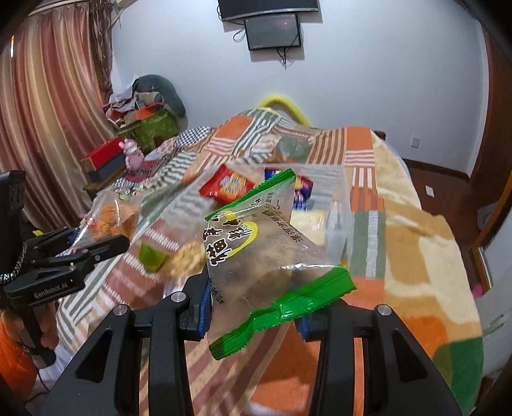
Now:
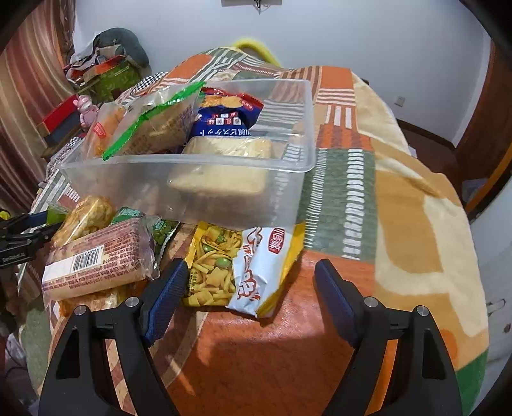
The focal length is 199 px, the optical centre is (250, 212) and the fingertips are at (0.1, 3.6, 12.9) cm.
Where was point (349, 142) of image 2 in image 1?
[369, 204]
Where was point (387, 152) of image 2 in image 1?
[394, 210]
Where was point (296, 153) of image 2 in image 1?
[336, 217]
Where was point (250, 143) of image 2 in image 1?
[312, 217]
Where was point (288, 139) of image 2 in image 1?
[329, 206]
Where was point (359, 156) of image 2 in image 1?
[375, 216]
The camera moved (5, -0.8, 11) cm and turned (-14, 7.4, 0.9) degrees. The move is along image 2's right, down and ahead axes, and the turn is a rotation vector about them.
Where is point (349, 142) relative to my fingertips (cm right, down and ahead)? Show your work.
In image 1: (369, 204)
Lens distortion: too large to triangulate
Estimated depth ≈ 19.9 cm
Right of the camera ≈ 11.5 cm
Down from the camera ≈ -8.1 cm
From the fingertips = (right, down, depth) − fingertips = (11.5, -8.1, 19.9) − (0.1, 3.6, 12.9) = (11.4, -11.7, 7.0) cm
Would closing now pinch that exact spot? no
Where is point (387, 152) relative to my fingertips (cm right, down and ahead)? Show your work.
In image 1: (394, 210)
Lens distortion: too large to triangulate
Estimated depth ≈ 18.5 cm
Right of the camera ≈ 16.1 cm
Down from the camera ≈ -7.0 cm
From the fingertips = (right, down, depth) − fingertips = (16.1, -7.0, 18.5) − (0.1, 3.6, 12.9) = (16.0, -10.6, 5.6) cm
Would closing now pinch that exact spot? no
